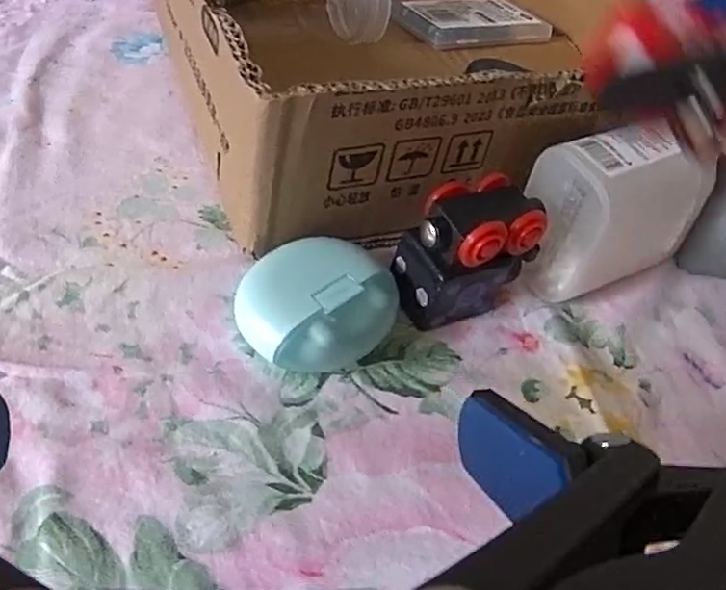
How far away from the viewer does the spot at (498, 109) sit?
26.0cm
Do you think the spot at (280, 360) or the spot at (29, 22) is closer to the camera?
the spot at (280, 360)
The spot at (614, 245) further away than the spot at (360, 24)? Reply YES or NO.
NO
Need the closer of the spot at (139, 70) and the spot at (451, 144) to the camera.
the spot at (451, 144)
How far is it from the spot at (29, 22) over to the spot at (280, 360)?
26.8cm
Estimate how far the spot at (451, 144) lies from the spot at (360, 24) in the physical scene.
12.2cm
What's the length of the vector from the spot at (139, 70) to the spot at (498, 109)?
19.2cm
